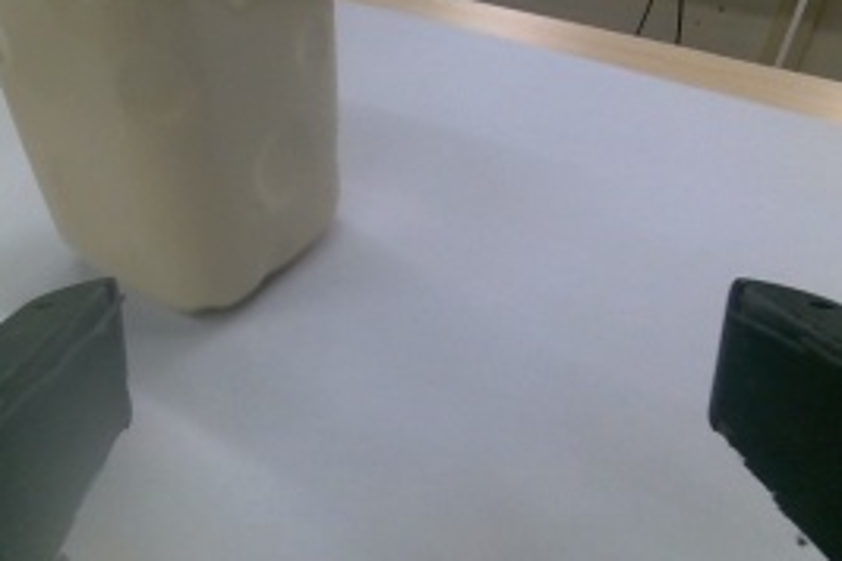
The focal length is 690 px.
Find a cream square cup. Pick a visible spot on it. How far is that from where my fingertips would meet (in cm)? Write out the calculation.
Where the fingertips would meet: pixel (412, 303), depth ≈ 11.2 cm
Cream square cup: pixel (165, 64), depth ≈ 15.9 cm
Forward = object depth - fingertip depth = 15.9 - 11.2 = 4.7 cm
Right of the fingertips ≈ -5.4 cm
Down from the fingertips ≈ -5.3 cm
Total distance = √(forward² + right² + down²) = √(4.7² + (-5.4)² + (-5.3)²) = 8.9 cm
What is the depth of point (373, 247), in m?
0.24
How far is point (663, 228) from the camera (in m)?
0.25
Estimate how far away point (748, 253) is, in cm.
23.9
